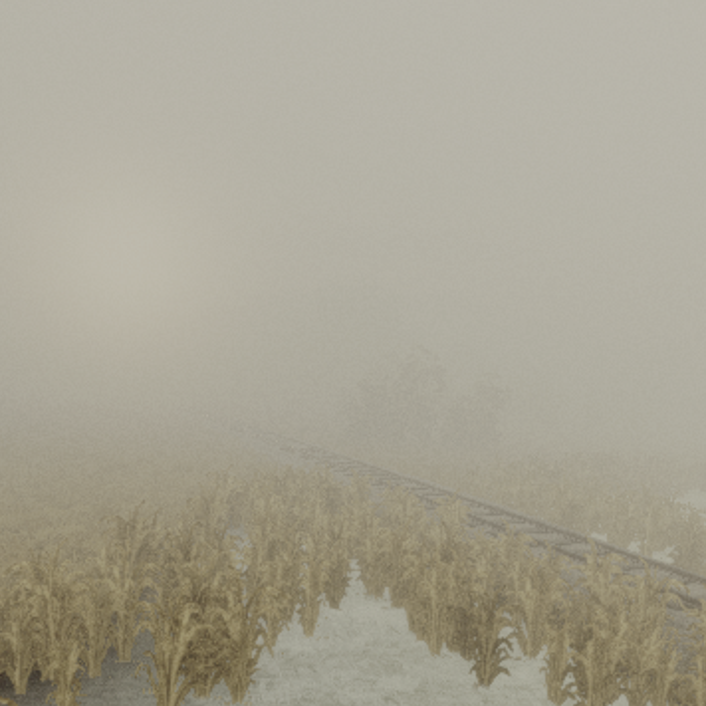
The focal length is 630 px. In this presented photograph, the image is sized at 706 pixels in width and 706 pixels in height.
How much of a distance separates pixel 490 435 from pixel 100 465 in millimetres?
26929

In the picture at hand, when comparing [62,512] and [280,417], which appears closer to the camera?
[62,512]

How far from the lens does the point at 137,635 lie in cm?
1139

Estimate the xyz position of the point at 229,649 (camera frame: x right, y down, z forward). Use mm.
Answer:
(-1818, 4431, 9029)

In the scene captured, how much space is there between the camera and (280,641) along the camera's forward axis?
11.5 meters

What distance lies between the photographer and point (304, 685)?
32.3 ft

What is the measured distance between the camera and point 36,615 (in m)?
9.43

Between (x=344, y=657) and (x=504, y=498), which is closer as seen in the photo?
(x=344, y=657)

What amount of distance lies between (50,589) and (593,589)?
9867 millimetres

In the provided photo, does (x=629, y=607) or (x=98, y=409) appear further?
(x=98, y=409)

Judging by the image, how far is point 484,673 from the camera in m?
9.86

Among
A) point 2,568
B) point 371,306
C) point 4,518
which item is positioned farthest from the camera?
point 371,306

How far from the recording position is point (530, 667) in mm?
10939

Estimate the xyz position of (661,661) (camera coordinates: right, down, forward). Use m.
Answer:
(4.71, 4.74, 8.97)

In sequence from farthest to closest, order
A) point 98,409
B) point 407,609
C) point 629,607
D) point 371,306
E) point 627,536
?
point 371,306
point 98,409
point 627,536
point 407,609
point 629,607

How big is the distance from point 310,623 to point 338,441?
33616mm

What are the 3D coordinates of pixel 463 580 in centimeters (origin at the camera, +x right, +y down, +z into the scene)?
(204, 425, 1120)
